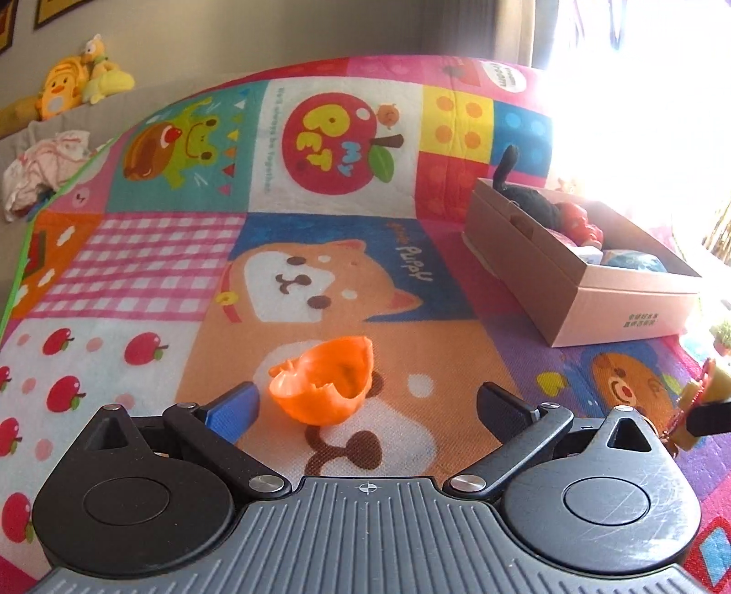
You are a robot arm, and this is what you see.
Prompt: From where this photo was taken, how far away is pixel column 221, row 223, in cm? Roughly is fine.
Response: 35 centimeters.

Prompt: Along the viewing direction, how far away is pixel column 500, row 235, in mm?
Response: 292 millimeters.

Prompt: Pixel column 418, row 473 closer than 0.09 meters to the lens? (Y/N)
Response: N.

